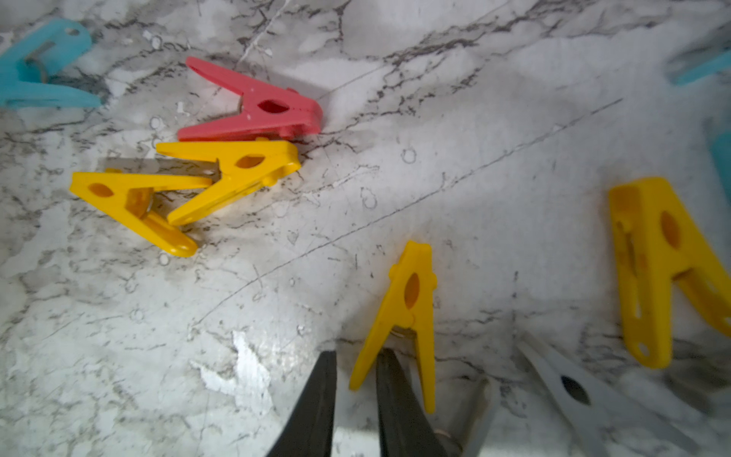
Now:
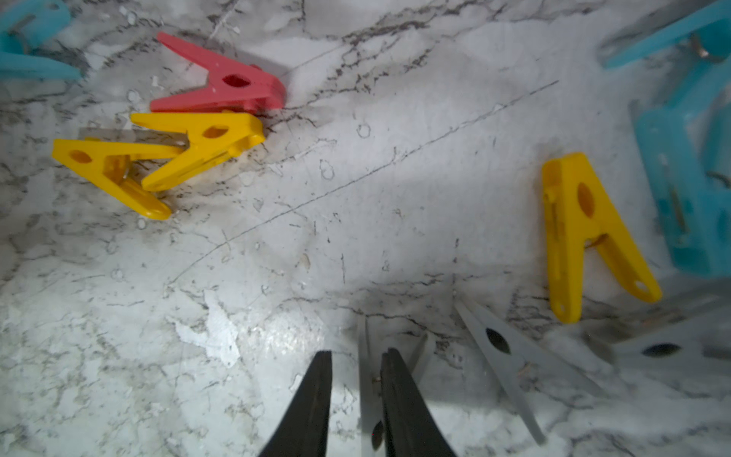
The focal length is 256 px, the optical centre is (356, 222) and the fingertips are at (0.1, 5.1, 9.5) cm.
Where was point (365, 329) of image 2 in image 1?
[414, 373]
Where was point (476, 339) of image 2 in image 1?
[548, 385]
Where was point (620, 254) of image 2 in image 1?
[706, 288]
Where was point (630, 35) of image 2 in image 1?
[700, 49]
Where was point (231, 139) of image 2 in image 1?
[267, 169]
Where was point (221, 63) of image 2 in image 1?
[256, 88]
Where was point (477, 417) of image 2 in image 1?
out of view
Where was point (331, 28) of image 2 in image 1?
[372, 48]
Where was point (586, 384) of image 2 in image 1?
[671, 433]
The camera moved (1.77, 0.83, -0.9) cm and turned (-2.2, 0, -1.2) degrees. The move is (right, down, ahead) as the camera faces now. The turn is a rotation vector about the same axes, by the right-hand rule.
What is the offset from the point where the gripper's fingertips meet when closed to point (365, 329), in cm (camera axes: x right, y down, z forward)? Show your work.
In image 1: (414, 373)
Lens distortion: small
With the camera's turn undone = (414, 373) rotated by (2.2, 0, 1.2) degrees = (410, 361)
Disparity in x = 410 - 365 = 45 px
Pixels from centre = 410 - 356 = 54 px
Depth = (focal length × move right - pixels from centre × move ahead) / disparity = (256 × 1.77 - 54 × (-0.9)) / 45 = (453.12 - (-48.6)) / 45 = 501.72 / 45 = 11.1 cm
Right of the camera ≈ 0.4 cm
Down from the camera ≈ 4.4 cm
From the fingertips = (right, down, depth) - fingertips = (0.4, 4.4, 11.1) - (0.1, 5.1, 9.5) = (0.3, -0.7, 1.6) cm
If I closed now, would that point be between the fingertips? no
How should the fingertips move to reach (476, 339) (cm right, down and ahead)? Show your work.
In image 1: (548, 385)
Lens distortion: small
With the camera's turn undone = (548, 385) rotated by (2.2, 0, 1.2) degrees = (540, 375)
Disparity in x = 540 - 476 = 64 px
Pixels from centre = 540 - 356 = 184 px
Depth = (focal length × move right - pixels from centre × move ahead) / disparity = (256 × 1.77 - 184 × (-0.9)) / 64 = (453.12 - (-165.6)) / 64 = 618.72 / 64 = 9.7 cm
Right of the camera ≈ 4.6 cm
Down from the camera ≈ 4.1 cm
From the fingertips = (right, down, depth) - fingertips = (4.6, 4.1, 9.7) - (0.1, 5.1, 9.5) = (4.5, -1.0, 0.2) cm
If I closed now, would that point be between the fingertips? maybe
